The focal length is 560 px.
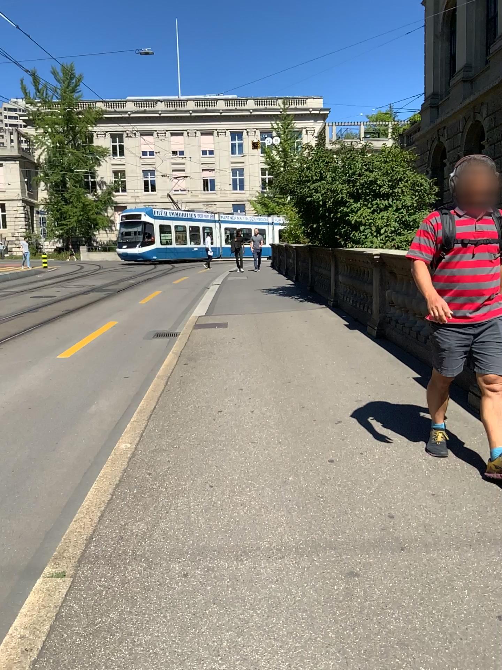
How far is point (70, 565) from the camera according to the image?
239cm

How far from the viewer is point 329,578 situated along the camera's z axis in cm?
218

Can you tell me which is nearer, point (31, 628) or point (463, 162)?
point (31, 628)

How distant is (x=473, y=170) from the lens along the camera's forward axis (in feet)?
9.32

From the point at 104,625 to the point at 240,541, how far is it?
684mm

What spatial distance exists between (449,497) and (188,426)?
1873mm

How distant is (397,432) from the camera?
3748mm

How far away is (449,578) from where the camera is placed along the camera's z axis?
7.04ft

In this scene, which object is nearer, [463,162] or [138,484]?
[463,162]

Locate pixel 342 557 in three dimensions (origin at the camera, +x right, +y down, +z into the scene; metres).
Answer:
(0.38, 0.93, 2.32)

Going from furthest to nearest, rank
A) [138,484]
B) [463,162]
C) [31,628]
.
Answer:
1. [138,484]
2. [463,162]
3. [31,628]

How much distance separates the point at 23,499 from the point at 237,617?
1717 millimetres

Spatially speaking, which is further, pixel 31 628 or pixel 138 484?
pixel 138 484

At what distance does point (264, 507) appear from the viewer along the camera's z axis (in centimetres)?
276

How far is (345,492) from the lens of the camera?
289cm

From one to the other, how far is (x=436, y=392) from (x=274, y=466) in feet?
4.09

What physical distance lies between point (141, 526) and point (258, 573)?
68 cm

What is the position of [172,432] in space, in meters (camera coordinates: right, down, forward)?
(-0.55, 0.68, 3.87)

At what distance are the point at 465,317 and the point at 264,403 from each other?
75.3 inches

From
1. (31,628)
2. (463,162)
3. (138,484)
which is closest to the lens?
(31,628)

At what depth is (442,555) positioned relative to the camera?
2299 millimetres

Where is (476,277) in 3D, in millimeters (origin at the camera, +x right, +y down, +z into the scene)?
(1172, -291, 2924)

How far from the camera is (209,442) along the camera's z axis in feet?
12.0
